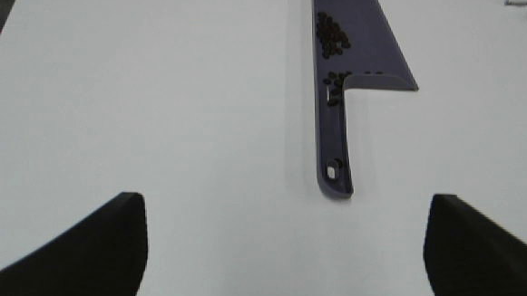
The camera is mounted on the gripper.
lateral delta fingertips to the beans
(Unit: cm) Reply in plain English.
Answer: Seen from the wrist camera, the beans are offset from the fingertips by 4.9 cm right.
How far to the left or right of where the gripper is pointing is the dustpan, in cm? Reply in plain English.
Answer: The left-right offset of the dustpan with respect to the end effector is 7.7 cm right.
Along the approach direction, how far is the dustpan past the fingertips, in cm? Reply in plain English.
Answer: The forward distance from the fingertips along the gripper's axis to the dustpan is 36.6 cm.
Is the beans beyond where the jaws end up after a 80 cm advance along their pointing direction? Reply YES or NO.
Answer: NO
